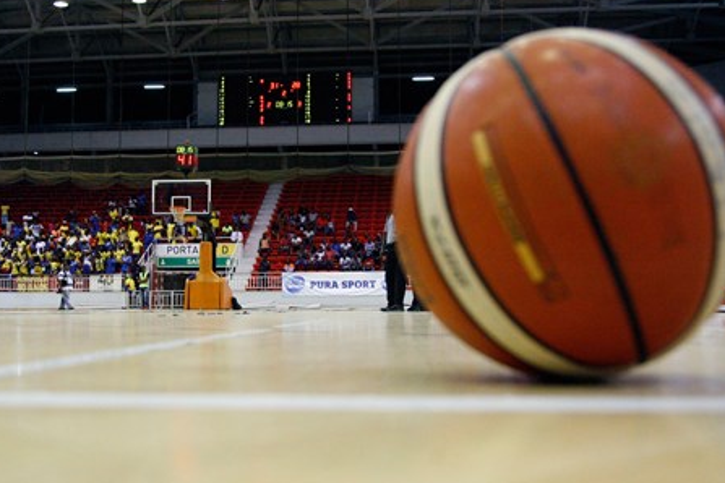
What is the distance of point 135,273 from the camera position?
1870 centimetres

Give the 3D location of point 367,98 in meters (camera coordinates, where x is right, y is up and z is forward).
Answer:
(0.12, 4.32, 24.93)

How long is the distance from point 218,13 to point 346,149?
5.63m

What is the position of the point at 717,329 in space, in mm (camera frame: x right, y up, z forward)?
(2021, -505, 4875)

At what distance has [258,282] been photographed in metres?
18.7

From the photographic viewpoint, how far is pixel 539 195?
5.27 ft

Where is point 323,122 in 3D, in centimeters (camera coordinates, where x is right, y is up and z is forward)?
(-112, 338, 2339)

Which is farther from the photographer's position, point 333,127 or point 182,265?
point 333,127

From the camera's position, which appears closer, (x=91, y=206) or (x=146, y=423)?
(x=146, y=423)

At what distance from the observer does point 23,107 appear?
26.0 metres

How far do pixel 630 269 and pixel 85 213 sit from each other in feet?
81.7

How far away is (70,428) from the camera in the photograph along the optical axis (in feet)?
3.59

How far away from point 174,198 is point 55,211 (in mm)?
8180

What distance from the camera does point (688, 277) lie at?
65.6 inches

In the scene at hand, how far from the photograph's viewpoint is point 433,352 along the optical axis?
2752 millimetres

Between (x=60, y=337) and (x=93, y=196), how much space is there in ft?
75.1

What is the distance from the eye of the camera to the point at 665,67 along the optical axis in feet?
5.64

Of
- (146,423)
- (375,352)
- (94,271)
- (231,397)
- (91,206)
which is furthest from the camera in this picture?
(91,206)

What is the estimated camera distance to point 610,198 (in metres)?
1.58

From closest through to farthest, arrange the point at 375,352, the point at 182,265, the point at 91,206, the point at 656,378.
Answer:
the point at 656,378 < the point at 375,352 < the point at 182,265 < the point at 91,206

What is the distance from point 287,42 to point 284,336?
21.1m

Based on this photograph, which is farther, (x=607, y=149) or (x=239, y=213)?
(x=239, y=213)

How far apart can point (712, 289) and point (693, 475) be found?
3.21 ft
